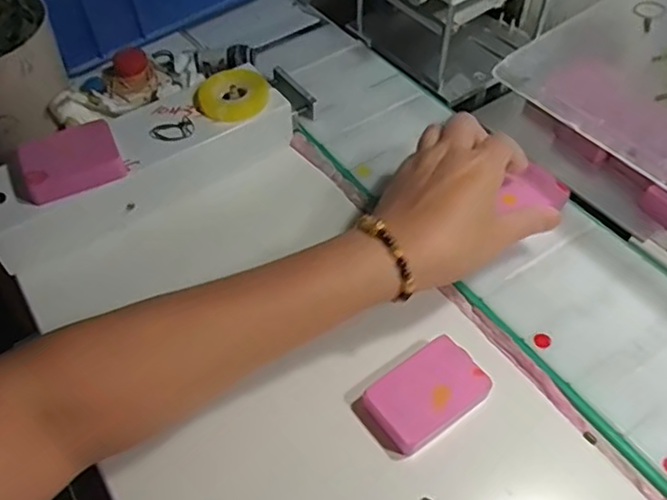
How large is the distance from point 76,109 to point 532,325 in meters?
0.385

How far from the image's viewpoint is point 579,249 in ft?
1.477

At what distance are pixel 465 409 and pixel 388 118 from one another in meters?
0.266

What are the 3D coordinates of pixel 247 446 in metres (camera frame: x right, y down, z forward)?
(-0.055, 0.124, 0.380)

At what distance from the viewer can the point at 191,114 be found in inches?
19.30

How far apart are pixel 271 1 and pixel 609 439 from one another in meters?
0.553

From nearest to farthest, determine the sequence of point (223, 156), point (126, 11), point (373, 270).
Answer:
point (373, 270), point (223, 156), point (126, 11)

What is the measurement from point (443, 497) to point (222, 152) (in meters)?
0.302

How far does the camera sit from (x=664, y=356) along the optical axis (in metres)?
0.396

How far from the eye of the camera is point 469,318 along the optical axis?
424mm

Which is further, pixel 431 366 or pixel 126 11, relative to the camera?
pixel 126 11

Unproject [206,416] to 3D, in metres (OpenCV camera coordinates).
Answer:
(-0.081, 0.106, 0.380)

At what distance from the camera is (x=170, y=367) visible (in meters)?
0.306

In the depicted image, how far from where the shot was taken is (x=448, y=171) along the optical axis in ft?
1.239

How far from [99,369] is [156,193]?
21.9 centimetres

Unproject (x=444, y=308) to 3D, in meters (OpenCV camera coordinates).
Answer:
(0.075, 0.040, 0.425)

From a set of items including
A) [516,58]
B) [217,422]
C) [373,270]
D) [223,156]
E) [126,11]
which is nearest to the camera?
[373,270]

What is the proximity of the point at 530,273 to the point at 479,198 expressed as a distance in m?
0.099

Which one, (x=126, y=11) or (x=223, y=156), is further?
(x=126, y=11)

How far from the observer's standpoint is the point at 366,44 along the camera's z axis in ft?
2.006

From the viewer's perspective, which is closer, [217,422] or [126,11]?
[217,422]

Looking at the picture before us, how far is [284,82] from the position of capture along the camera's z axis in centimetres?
55.4

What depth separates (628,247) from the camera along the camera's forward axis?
0.458m
